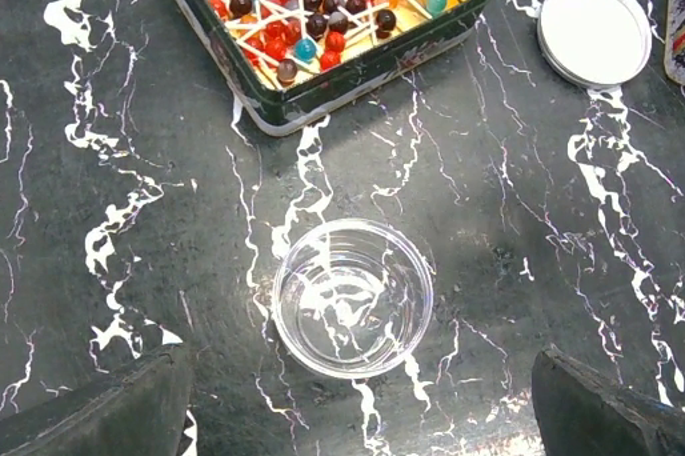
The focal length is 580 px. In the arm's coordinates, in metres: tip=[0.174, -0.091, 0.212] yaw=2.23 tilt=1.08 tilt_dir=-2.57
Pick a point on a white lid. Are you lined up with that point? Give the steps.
White lid: at (596, 38)
Spot straight below the gripper: (305, 385)
Error right in the image ≈ 0.204 m
Error up in the image ≈ 0.250 m
Image right, in the arm's axes = (cos(yaw), sin(yaw)) = (cos(2.23), sin(2.23)) = (-0.612, 0.790)
Image up, in the arm's axes = (-sin(yaw), cos(yaw)) = (-0.790, -0.612)
Move = error right × image right + error up × image up = 0.204 × (-0.612, 0.790) + 0.250 × (-0.790, -0.612) = (-0.322, 0.008) m
New position = tip + move = (0.174, -0.091) + (-0.322, 0.008) = (-0.148, -0.083) m
Length of the move = √((-0.322)² + 0.008²) = 0.322 m
Lined up (within 0.02 m)? 0.322 ≥ 0.02, so no
